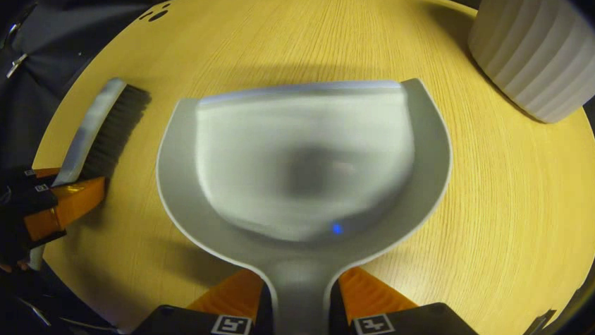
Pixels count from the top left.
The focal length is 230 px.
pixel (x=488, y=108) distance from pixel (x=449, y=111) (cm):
6.0
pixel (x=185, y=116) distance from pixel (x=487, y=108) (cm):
30.4
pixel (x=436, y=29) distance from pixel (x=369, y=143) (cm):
24.9
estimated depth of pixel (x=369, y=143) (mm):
170
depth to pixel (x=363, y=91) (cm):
17.4
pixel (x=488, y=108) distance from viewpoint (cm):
16.8
